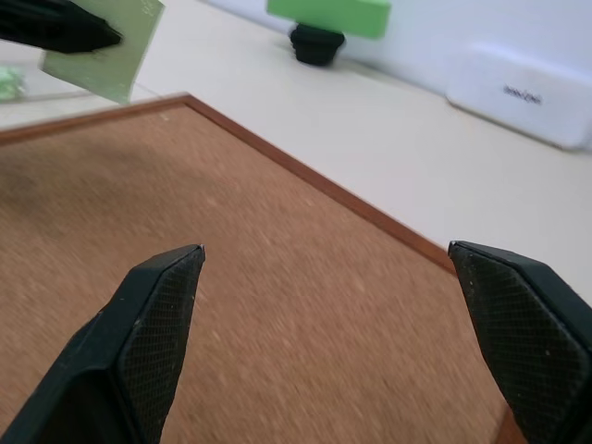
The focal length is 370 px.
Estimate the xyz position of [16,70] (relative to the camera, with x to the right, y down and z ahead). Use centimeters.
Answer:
(-28.6, -15.8, 37.7)

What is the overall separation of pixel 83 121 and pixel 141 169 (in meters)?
0.086

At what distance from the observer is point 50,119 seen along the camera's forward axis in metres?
0.329

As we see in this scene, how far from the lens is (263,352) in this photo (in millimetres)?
180

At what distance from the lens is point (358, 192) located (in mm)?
327

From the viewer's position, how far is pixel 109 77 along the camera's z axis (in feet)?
0.806

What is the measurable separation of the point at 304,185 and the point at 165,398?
24.3 centimetres

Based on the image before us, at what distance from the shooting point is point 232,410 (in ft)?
0.512

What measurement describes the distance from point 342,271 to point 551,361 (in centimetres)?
17.2

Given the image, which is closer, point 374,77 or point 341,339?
point 341,339

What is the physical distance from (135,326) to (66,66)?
236 mm

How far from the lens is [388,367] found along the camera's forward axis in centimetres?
18.7

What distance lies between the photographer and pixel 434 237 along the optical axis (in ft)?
0.971

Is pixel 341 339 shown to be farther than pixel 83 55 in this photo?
No

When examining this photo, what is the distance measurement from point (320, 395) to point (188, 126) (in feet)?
0.887

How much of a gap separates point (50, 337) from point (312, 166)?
0.815 feet

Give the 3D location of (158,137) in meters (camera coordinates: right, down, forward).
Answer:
(-0.116, -0.074, 0.320)

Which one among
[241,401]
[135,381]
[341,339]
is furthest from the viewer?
[341,339]

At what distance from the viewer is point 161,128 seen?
0.333 metres

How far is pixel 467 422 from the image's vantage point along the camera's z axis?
171mm

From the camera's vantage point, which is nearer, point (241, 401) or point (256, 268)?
point (241, 401)

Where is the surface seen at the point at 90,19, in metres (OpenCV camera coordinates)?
(-0.116, -0.117, 0.210)

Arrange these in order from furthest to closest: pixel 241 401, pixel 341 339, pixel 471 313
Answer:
1. pixel 341 339
2. pixel 241 401
3. pixel 471 313
